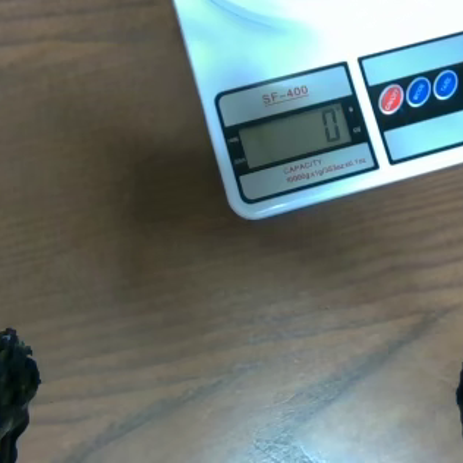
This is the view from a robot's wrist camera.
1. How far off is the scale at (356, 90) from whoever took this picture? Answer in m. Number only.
0.231
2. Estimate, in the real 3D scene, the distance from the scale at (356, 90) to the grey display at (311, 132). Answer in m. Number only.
0.031
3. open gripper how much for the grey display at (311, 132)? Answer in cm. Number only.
1.9
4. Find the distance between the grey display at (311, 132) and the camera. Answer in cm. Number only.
22.7
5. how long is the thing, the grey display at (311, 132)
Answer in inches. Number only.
2.0
